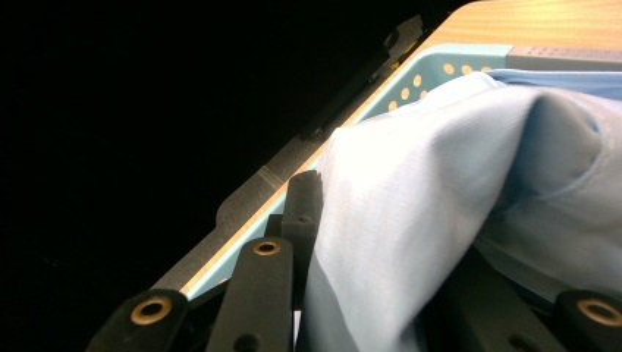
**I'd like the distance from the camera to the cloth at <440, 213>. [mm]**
Approximately 61 millimetres

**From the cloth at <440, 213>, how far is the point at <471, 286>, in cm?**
Approximately 1.6 centimetres

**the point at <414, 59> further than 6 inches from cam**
Yes

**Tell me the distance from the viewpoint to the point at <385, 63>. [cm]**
Approximately 155.8 centimetres

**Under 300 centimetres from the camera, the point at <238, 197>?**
Yes

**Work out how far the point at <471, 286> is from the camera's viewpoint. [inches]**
Approximately 2.4 inches

